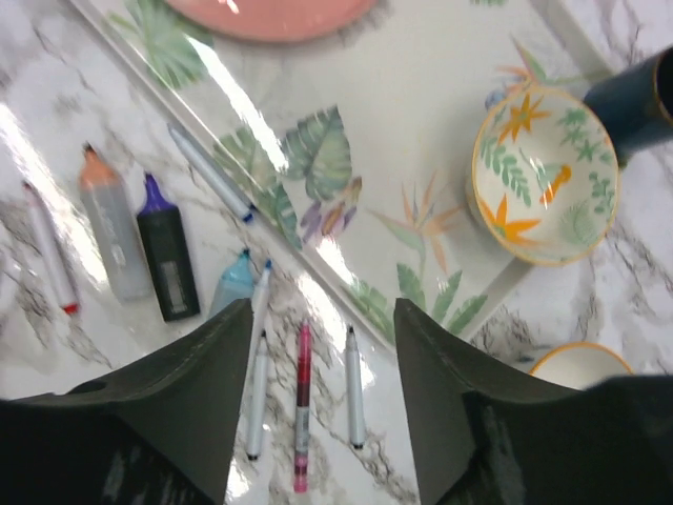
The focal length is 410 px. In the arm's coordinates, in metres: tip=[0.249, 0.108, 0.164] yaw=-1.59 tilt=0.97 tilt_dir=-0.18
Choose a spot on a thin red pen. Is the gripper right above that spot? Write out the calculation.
Thin red pen: pixel (305, 334)
Where the gripper would land: (282, 299)
Gap right in the picture ≈ 0.015 m
Gap up in the picture ≈ -0.025 m
Picture right, in the arm's axes = (cos(yaw), sin(yaw)) = (cos(-1.59), sin(-1.59)) = (-0.019, -1.000)
Picture up, in the arm's axes = (-sin(yaw), cos(yaw)) = (1.000, -0.019)
Move = gap right · picture right + gap up · picture up = 0.015 · (-0.019, -1.000) + (-0.025) · (1.000, -0.019) = (-0.025, -0.015) m
Target = tip + move = (0.249, 0.108) + (-0.025, -0.015) = (0.224, 0.093) m
Distance to move = √((-0.025)² + (-0.015)²) = 0.029 m
Lined up (within 0.02 m)? 0.029 ≥ 0.02, so no
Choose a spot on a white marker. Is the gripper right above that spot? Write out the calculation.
White marker: pixel (43, 230)
Where the gripper would land: (282, 299)
Gap right in the picture ≈ -0.152 m
Gap up in the picture ≈ 0.046 m
Picture right, in the arm's axes = (cos(yaw), sin(yaw)) = (cos(-1.59), sin(-1.59)) = (-0.019, -1.000)
Picture up, in the arm's axes = (-sin(yaw), cos(yaw)) = (1.000, -0.019)
Move = gap right · picture right + gap up · picture up = -0.152 · (-0.019, -1.000) + 0.046 · (1.000, -0.019) = (0.049, 0.151) m
Target = tip + move = (0.249, 0.108) + (0.049, 0.151) = (0.298, 0.259) m
Distance to move = √(0.049² + 0.151²) = 0.159 m
Lined up (within 0.02 m)? 0.159 ≥ 0.02, so no
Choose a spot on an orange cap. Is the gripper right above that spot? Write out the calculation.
Orange cap: pixel (97, 173)
Where the gripper would land: (282, 299)
Gap right in the picture ≈ -0.120 m
Gap up in the picture ≈ 0.083 m
Picture right, in the arm's axes = (cos(yaw), sin(yaw)) = (cos(-1.59), sin(-1.59)) = (-0.019, -1.000)
Picture up, in the arm's axes = (-sin(yaw), cos(yaw)) = (1.000, -0.019)
Move = gap right · picture right + gap up · picture up = -0.120 · (-0.019, -1.000) + 0.083 · (1.000, -0.019) = (0.085, 0.118) m
Target = tip + move = (0.249, 0.108) + (0.085, 0.118) = (0.334, 0.226) m
Distance to move = √(0.085² + 0.118²) = 0.145 m
Lined up (within 0.02 m)? 0.145 ≥ 0.02, so no
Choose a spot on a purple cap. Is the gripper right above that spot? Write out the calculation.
Purple cap: pixel (155, 202)
Where the gripper would land: (282, 299)
Gap right in the picture ≈ -0.084 m
Gap up in the picture ≈ 0.064 m
Picture right, in the arm's axes = (cos(yaw), sin(yaw)) = (cos(-1.59), sin(-1.59)) = (-0.019, -1.000)
Picture up, in the arm's axes = (-sin(yaw), cos(yaw)) = (1.000, -0.019)
Move = gap right · picture right + gap up · picture up = -0.084 · (-0.019, -1.000) + 0.064 · (1.000, -0.019) = (0.066, 0.083) m
Target = tip + move = (0.249, 0.108) + (0.066, 0.083) = (0.315, 0.191) m
Distance to move = √(0.066² + 0.083²) = 0.106 m
Lined up (within 0.02 m)? 0.106 ≥ 0.02, so no
